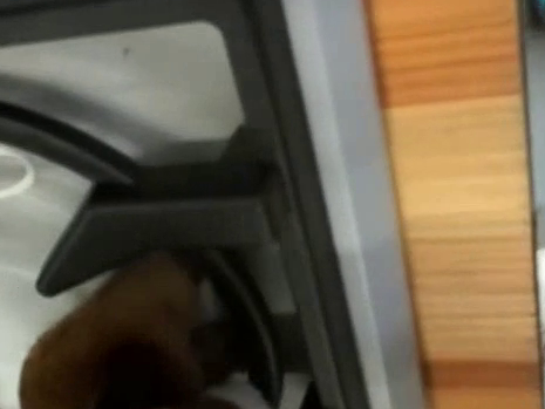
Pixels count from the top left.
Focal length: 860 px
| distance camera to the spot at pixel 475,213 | 165 millimetres |
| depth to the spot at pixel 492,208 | 163 millimetres |
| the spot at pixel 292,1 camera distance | 132 millimetres |
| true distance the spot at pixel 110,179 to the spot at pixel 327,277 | 42 millimetres |
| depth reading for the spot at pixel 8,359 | 191 millimetres |
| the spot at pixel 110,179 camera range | 143 millimetres |
